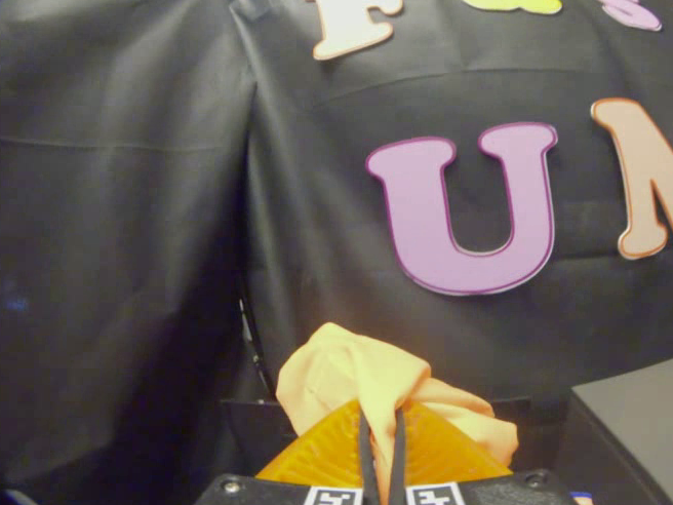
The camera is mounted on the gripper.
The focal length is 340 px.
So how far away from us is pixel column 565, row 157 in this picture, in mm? 425
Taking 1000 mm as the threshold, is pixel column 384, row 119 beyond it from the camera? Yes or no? No
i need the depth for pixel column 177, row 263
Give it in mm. 426
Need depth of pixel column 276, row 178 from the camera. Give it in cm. 57.5
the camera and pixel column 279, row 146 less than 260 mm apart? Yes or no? No
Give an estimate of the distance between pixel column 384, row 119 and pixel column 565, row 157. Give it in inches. 12.3
